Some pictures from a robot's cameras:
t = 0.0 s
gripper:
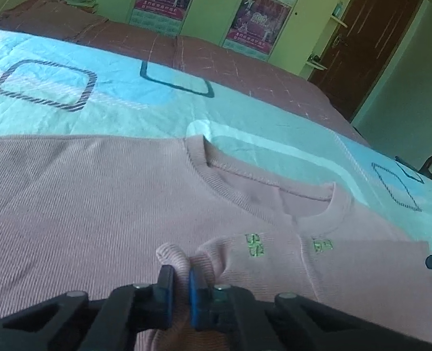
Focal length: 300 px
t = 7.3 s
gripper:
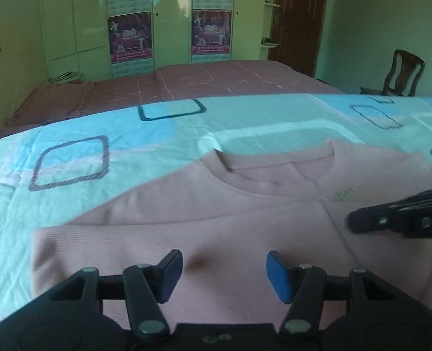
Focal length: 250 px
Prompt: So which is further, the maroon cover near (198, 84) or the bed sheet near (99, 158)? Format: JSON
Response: {"value": "maroon cover"}

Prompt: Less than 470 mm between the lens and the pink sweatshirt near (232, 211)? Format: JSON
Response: {"value": true}

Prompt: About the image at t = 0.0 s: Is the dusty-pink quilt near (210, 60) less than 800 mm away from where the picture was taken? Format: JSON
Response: {"value": false}

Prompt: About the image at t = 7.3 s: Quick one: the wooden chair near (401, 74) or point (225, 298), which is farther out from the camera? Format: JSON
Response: {"value": "wooden chair near (401, 74)"}

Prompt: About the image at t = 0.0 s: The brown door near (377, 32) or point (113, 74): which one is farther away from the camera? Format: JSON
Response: {"value": "brown door near (377, 32)"}

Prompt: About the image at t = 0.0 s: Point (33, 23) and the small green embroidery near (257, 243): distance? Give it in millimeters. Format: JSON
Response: {"value_mm": 1391}

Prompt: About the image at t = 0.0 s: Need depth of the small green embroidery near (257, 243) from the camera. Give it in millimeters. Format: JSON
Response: {"value_mm": 217}

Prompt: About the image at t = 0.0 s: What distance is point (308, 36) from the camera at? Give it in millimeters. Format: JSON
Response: {"value_mm": 2263}

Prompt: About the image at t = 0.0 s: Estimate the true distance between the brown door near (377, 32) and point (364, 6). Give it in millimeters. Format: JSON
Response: {"value_mm": 343}

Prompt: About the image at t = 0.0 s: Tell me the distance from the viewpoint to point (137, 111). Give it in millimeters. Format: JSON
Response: {"value_mm": 303}

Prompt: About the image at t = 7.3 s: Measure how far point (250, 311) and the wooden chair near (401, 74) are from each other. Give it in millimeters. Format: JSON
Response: {"value_mm": 2819}

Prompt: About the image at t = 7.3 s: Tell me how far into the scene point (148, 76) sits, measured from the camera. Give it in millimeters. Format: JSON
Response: {"value_mm": 1556}

